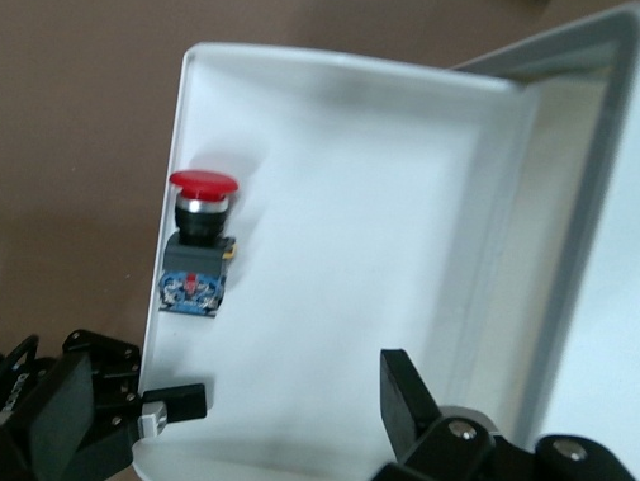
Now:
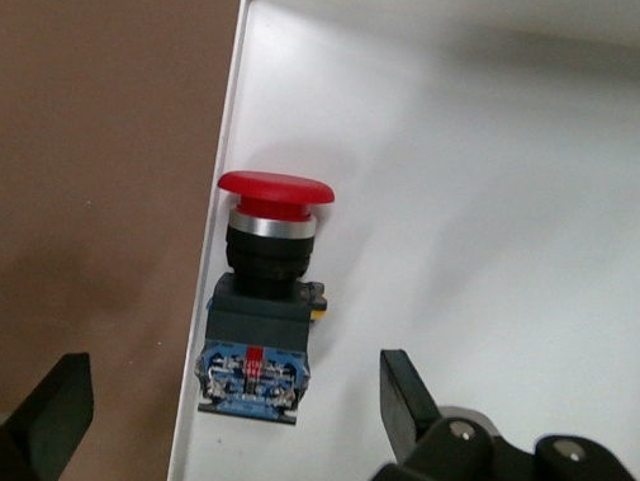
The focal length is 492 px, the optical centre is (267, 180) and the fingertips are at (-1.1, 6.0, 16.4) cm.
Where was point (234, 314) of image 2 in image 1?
[179, 255]
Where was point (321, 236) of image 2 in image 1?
[233, 208]
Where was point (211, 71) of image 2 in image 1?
[169, 73]
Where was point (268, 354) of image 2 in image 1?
[198, 278]
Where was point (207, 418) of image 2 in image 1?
[164, 314]
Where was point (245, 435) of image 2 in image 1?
[186, 324]
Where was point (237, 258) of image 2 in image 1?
[181, 223]
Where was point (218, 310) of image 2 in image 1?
[169, 253]
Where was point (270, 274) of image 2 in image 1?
[200, 233]
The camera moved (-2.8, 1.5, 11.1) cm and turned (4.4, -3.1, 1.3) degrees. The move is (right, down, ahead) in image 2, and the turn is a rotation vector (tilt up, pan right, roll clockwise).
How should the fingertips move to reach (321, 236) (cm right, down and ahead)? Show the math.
Same point in image 1: (233, 208)
Lens distortion: small
With the camera's turn undone = (233, 208) rotated by (-4.4, 3.1, -1.3) degrees = (261, 247)
Shift in x = 261 − 321 = -60 px
Pixels from centre = 261 − 267 = -6 px
Depth = (focal length × move right − pixels from centre × move ahead) / shift = (492 × (-2.8) − (-6) × 11.1) / (-60) = (-1377.6 − (-66.6)) / (-60) = -1311 / (-60) = 21.9 cm
Right of the camera = (x − centre x) × depth / focal length = (321 − 267) × 21.9 / 492 = 2.4 cm
Down from the camera = (y − centre y) × depth / focal length = (236 − 180) × 21.9 / 492 = 2.5 cm
Offset = (right, down, depth) − fingertips = (2.4, 2.5, 21.9) − (-1.1, 6.0, 16.4) = (3.5, -3.5, 5.5) cm
Between the fingers? no
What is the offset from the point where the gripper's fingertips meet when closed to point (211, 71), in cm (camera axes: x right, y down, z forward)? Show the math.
Same point in image 1: (169, 73)
Lens distortion: small
With the camera's turn undone = (169, 73) rotated by (-4.4, 3.1, -1.3) degrees = (196, 115)
Shift in y = 115 − 71 = 44 px
Pixels from centre = 115 − 180 = -65 px
Depth = (focal length × move down − pixels from centre × move ahead) / shift = (492 × 1.5 − (-65) × 11.1) / 44 = (738 − (-721.5)) / 44 = 1459.5 / 44 = 33.2 cm
Right of the camera = (x − centre x) × depth / focal length = (211 − 267) × 33.2 / 492 = -3.8 cm
Down from the camera = (y − centre y) × depth / focal length = (71 − 180) × 33.2 / 492 = -7.4 cm
Offset = (right, down, depth) − fingertips = (-3.8, -7.4, 33.2) − (-1.1, 6.0, 16.4) = (-2.7, -13.4, 16.8) cm
Between the fingers? no
